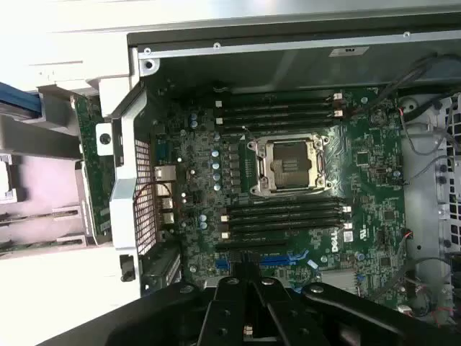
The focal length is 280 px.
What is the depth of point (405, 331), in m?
0.079
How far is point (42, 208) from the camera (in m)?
0.360
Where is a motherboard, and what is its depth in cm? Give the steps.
Position in the image: (289, 179)
Edges: (161, 200), (402, 191)
Size in pixels = √((402 - 161)² + (200 - 191)²) = 241 px
Real size ≈ 30.0 cm
Depth = focal length · real size / size in pixels = 280 · 30.0 / 241 = 34.9 cm
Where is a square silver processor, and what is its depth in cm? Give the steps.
Position in the image: (290, 160)
Edges: (256, 167), (324, 162)
Size in pixels = √((324 - 256)² + (167 - 162)²) = 68 px
Real size ≈ 8.4 cm
Depth = focal length · real size / size in pixels = 280 · 8.4 / 68 = 34.6 cm
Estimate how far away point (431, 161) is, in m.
0.363
